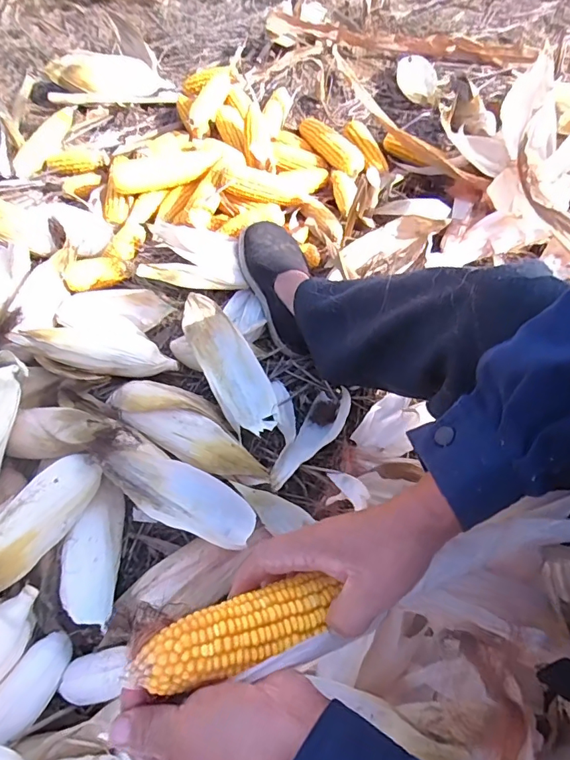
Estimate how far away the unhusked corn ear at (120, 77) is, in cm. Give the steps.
Endpoints: (48, 95), (177, 95)
Real span ≈ 29.1 cm
Span in pixels = 177 − 48 = 129 px
Focal length ≈ 470 px
Distance = focal length × real span / span in pixels = 470 × 29.1 / 129 = 106.0 cm
